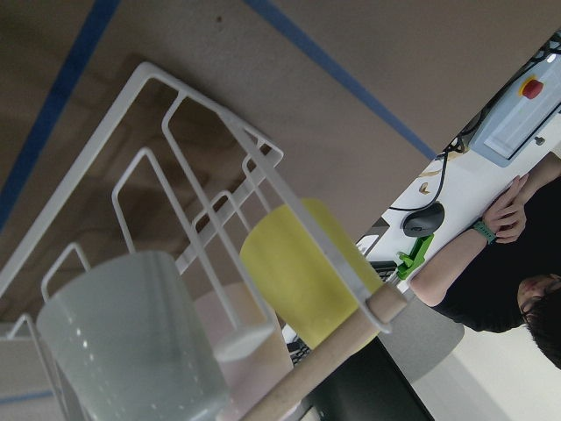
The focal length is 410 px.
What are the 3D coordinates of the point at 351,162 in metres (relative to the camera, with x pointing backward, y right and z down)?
(-0.405, 0.070, -0.046)

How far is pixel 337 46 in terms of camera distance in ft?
0.966

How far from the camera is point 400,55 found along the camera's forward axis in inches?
13.20

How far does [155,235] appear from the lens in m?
0.327

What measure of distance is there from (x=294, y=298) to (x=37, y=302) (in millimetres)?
208

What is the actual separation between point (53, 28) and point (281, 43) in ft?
0.442

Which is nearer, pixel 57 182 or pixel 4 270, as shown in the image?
pixel 57 182

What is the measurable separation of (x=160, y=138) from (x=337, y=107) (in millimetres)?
151

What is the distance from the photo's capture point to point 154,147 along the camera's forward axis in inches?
10.62

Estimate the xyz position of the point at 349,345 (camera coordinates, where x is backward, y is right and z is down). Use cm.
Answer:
(-18.7, 3.1, 6.3)

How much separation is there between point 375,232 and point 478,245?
0.559 meters

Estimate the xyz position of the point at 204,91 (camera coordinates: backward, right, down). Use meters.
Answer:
(-0.263, -0.050, -0.076)

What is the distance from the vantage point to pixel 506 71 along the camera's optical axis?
44.0 cm

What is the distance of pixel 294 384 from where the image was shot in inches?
7.65

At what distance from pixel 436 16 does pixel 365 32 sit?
0.073 m

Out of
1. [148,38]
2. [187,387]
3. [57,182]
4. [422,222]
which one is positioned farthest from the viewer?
[422,222]

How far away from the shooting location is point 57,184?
0.827ft

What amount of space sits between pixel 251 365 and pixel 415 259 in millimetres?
808

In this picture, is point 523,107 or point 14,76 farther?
point 523,107

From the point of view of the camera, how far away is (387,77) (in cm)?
34.6

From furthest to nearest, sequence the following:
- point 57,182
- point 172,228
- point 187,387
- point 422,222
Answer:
point 422,222 > point 172,228 > point 57,182 > point 187,387

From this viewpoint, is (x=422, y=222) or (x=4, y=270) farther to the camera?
(x=422, y=222)

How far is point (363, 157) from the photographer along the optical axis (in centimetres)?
41.0
